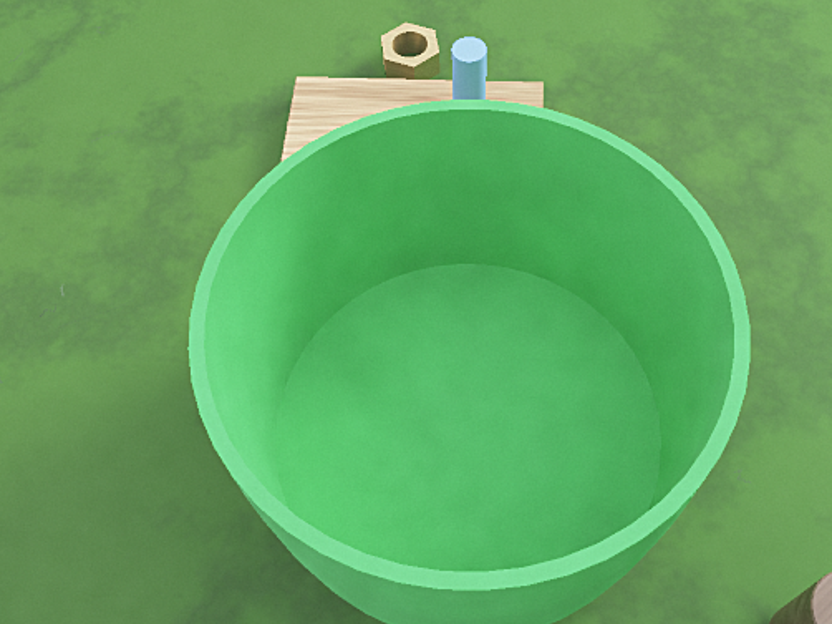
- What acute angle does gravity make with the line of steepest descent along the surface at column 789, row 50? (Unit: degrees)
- Roughly 90 degrees.
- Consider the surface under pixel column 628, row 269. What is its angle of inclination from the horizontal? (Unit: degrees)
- Roughly 87 degrees.
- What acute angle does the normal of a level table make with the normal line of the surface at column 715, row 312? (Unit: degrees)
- Roughly 89 degrees.
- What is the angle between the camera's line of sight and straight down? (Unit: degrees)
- Roughly 30 degrees.
